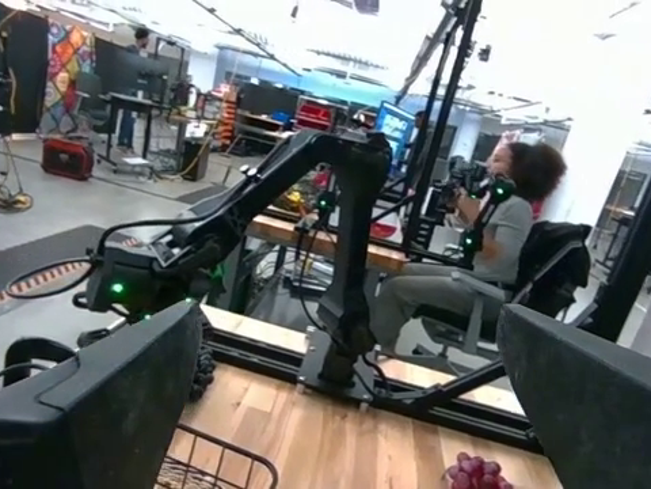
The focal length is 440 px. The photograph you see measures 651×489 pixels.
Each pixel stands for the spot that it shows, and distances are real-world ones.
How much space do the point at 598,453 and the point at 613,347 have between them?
0.02 m

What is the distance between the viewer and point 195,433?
0.55 metres

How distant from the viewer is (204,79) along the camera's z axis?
16.782ft

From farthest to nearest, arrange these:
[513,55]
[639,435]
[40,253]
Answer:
[513,55]
[40,253]
[639,435]

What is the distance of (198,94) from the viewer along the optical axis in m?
5.12

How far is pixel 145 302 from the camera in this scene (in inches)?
20.45

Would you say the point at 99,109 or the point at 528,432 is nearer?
the point at 528,432

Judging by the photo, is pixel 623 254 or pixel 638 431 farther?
pixel 623 254

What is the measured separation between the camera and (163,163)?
5.31 m

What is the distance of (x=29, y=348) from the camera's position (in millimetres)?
585

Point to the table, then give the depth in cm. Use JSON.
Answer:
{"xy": [411, 443], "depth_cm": 65.4}

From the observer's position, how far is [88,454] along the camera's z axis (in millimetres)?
61

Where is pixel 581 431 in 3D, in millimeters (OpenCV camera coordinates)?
(46, 33, 78)

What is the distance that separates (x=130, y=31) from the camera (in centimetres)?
486.6

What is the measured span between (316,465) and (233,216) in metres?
0.34

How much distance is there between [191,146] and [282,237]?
155.03 inches

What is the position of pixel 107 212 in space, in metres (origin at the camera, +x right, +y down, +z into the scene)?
(-1.938, -0.284, 3.859)

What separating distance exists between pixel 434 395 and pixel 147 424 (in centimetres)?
69.9
